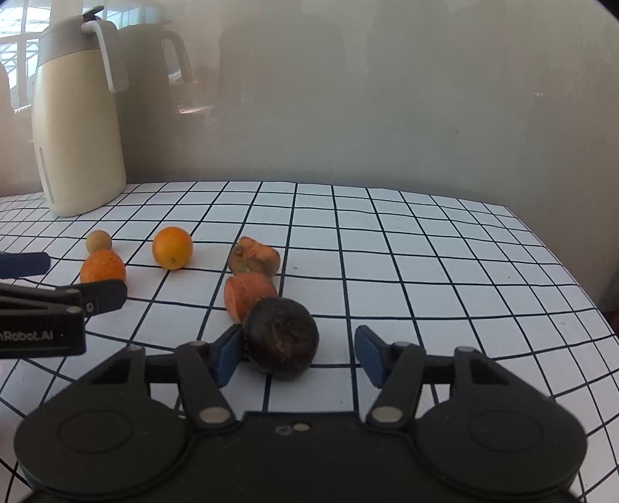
Camera distance of the spot at pixel column 242, row 144, in centimetres? Tell me briefly.

The camera is 38.1 cm from the spot at pixel column 242, row 144.

How far off is the spot at pixel column 411, row 257 from whoever took this picture, in centimetres? Tell me briefly.

About 25.4 cm.

Between the spot at pixel column 229, row 74 and the spot at pixel column 369, row 319, what's closest to the camera? Tell me briefly.

Pretty sure it's the spot at pixel column 369, row 319.

Estimate the camera's range to the spot at pixel column 380, row 210. Measure in centimetres. Tell me briefly.

Estimated at 33.3 cm.

Out of the spot at pixel column 169, row 464 and the spot at pixel column 406, row 156, which one is the farther away? Tell me briefly.

The spot at pixel column 406, row 156 is the farther one.

How far is the spot at pixel column 411, row 257 to the spot at pixel column 380, row 210, in centimetres? Tell me briefly.

Close to 9.6 cm.

how far the spot at pixel column 229, row 74 from the spot at pixel column 242, row 144
Measure in centimetres. Tell me briefly.

I get 10.3 cm.

